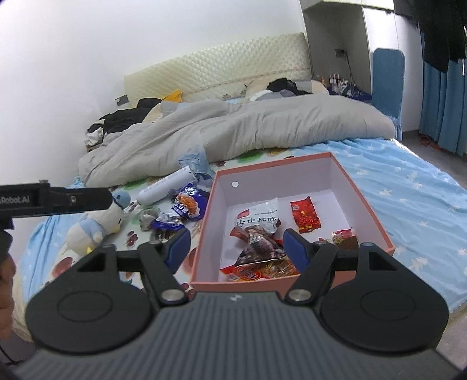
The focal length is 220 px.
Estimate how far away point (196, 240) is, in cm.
52.3
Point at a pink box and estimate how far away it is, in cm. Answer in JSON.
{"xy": [344, 172], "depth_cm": 43.2}
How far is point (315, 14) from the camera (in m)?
1.457
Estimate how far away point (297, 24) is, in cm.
159.9
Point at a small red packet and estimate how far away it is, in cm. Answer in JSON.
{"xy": [303, 215], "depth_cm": 49.2}
